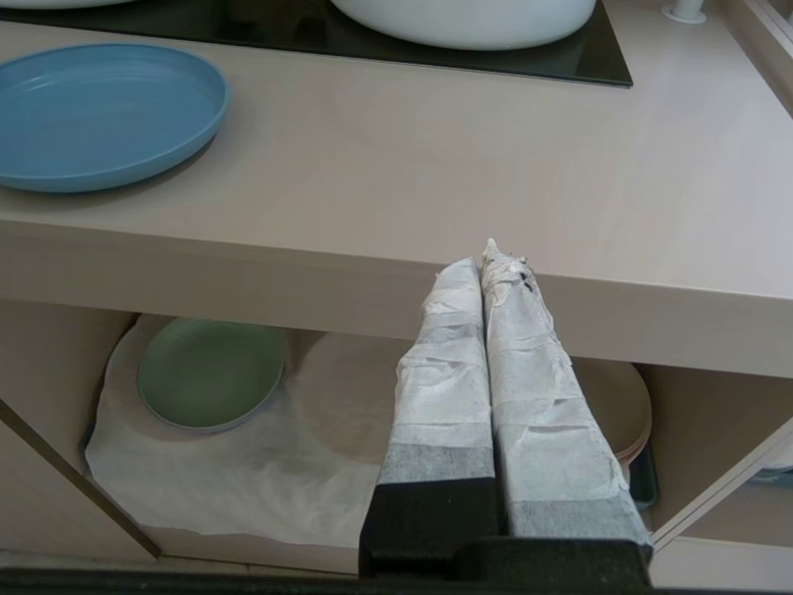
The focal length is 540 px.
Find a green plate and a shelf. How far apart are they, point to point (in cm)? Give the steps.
Green plate: at (207, 373), depth: about 75.4 cm
Shelf: at (732, 413), depth: about 57.8 cm
Offset in the image plane: about 64.8 cm
Depth offset = 75.4 - 57.8 = 17.6 cm
Total distance = sqrt(offset in the image plane^2 + depth offset^2) = sqrt(64.8^2 + 17.6^2) = 67.1 cm
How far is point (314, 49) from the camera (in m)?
0.510
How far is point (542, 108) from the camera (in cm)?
47.0
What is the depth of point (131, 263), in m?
0.357
